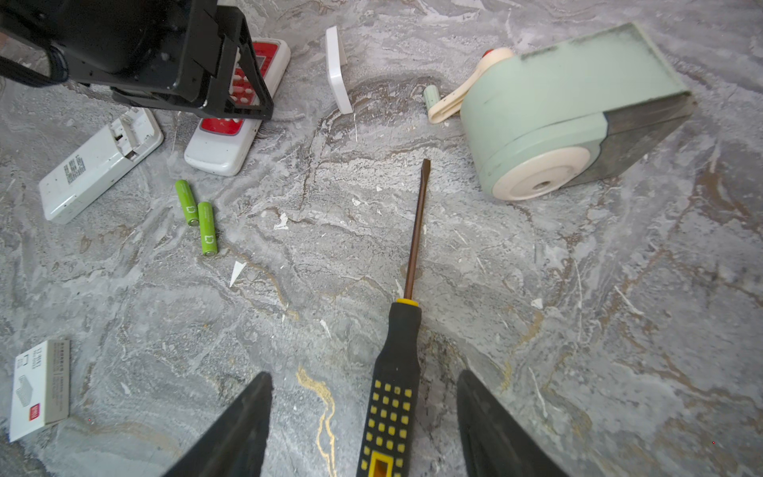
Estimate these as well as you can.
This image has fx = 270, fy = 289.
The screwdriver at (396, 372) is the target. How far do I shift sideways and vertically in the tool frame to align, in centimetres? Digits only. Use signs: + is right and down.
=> +1.9, +3.6
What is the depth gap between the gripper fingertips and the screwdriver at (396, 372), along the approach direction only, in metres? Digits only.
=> 0.033
